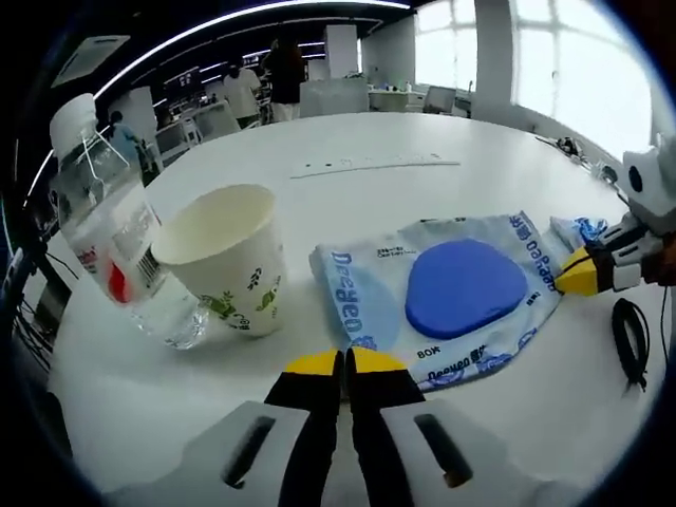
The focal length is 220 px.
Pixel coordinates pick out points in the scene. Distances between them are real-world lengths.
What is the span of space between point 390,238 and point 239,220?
116 mm

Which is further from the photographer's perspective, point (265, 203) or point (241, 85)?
point (241, 85)

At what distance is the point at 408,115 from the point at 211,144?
762mm

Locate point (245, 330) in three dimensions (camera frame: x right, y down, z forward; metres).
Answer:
(-0.063, 0.050, 0.124)

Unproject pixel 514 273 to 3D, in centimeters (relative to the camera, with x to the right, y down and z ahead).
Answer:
(13.9, 1.8, 14.4)

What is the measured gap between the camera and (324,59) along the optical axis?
3.97m

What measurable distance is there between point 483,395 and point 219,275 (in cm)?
15.7

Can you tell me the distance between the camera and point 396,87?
2.80m

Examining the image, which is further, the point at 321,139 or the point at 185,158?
the point at 185,158

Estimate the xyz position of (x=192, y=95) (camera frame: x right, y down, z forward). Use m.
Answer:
(-2.123, -2.168, 1.971)

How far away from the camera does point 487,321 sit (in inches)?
4.75

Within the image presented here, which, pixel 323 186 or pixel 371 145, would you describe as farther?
pixel 371 145

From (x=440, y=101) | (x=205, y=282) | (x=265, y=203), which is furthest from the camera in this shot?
(x=440, y=101)

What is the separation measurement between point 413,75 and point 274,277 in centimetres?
499.7

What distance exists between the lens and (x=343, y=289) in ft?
0.45

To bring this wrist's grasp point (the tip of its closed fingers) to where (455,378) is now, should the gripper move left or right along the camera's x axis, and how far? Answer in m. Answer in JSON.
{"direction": "right", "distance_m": 0.065}

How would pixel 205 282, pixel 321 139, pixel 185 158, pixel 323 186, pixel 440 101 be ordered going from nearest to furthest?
pixel 205 282
pixel 323 186
pixel 321 139
pixel 185 158
pixel 440 101

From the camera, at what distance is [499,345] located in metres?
0.11

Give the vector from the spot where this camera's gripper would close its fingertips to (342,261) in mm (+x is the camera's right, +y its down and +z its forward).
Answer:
(1, -44, 29)

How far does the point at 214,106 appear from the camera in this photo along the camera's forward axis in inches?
55.29

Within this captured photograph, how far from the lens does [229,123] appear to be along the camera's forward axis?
155.5 centimetres

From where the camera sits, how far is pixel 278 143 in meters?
0.48

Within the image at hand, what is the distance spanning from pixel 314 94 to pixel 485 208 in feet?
4.64

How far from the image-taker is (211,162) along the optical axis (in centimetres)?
45.3

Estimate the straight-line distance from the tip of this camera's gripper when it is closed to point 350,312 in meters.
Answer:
0.02

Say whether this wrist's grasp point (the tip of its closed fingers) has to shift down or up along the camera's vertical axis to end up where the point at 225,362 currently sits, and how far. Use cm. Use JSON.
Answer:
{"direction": "down", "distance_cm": 2.4}

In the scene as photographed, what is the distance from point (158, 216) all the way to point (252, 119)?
2.73 m
